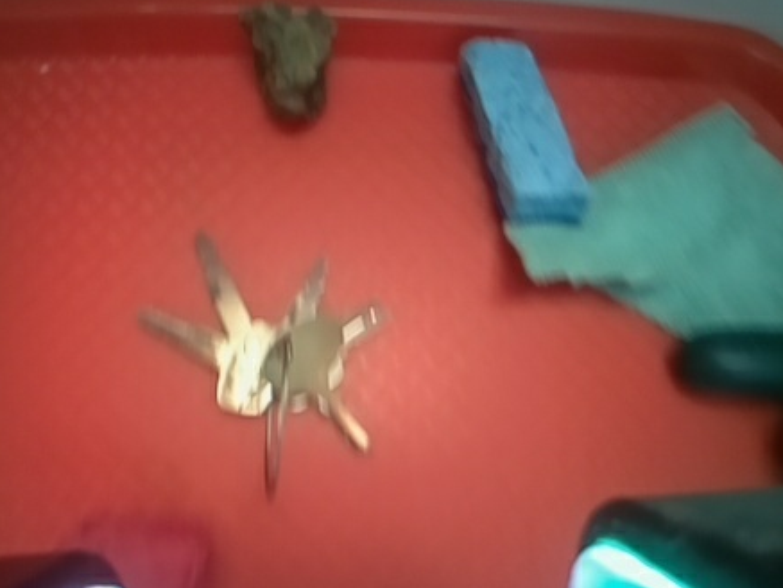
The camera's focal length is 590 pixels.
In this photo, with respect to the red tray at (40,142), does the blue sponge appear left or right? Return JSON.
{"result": "right"}
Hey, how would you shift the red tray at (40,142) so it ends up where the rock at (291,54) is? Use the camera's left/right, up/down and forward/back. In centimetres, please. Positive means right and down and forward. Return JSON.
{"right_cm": 9.4, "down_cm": -2.8, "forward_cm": -0.5}
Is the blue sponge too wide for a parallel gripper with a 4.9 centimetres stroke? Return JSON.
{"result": false}
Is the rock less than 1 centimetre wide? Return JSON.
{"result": false}
